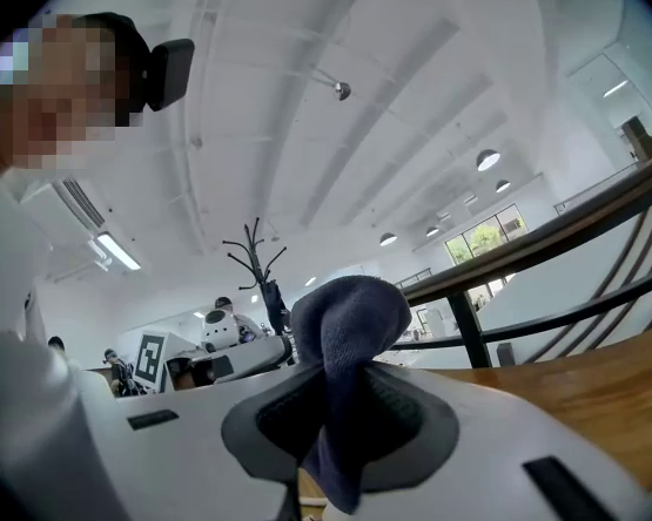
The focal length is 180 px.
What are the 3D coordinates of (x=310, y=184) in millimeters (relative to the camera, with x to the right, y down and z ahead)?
(-394, -1888, 4296)

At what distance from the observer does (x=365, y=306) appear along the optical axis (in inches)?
3.90

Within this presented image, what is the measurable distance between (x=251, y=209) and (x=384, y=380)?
4728mm

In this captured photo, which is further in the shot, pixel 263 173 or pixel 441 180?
pixel 441 180

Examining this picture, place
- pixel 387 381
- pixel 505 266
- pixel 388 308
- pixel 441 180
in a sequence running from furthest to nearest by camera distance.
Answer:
pixel 441 180 > pixel 505 266 > pixel 388 308 > pixel 387 381

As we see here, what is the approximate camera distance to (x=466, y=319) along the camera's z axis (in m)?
0.43

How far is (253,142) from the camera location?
110.53 inches

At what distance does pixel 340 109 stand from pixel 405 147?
198.1cm

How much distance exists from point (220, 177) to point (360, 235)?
190.88 inches

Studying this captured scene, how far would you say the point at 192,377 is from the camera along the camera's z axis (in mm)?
142

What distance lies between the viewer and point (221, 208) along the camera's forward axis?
12.163 ft

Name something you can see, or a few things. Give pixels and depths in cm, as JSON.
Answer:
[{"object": "dark blue cloth", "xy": [351, 311], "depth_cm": 9.8}]

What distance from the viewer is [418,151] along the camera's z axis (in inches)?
151.50

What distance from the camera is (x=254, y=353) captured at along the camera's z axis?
0.540 ft

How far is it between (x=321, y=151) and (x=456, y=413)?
422.1cm

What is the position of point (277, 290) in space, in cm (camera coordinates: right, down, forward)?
(-28.2, 17.2, 101.5)

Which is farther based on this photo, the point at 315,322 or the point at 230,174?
the point at 230,174

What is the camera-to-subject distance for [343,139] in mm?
3390
